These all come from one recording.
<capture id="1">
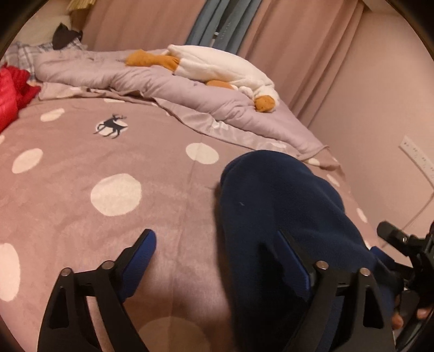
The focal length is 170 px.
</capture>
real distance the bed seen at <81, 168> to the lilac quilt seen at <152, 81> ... 352 mm.
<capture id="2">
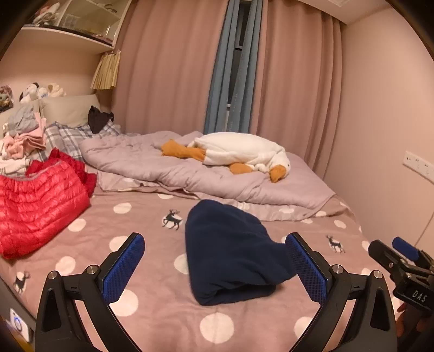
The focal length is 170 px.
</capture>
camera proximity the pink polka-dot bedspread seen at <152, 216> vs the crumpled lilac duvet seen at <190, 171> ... The pink polka-dot bedspread.
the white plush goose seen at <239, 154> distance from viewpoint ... 851 mm.
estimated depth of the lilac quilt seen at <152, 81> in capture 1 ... 394 mm.
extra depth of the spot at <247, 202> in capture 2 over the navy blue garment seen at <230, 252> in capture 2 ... 382 mm.
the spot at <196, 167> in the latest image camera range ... 769 mm.
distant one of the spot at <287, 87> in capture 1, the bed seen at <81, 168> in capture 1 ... The spot at <287, 87> in capture 1.
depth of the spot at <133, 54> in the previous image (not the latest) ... 538 mm.
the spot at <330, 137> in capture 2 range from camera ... 1328 mm.
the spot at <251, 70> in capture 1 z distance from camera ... 609 mm.
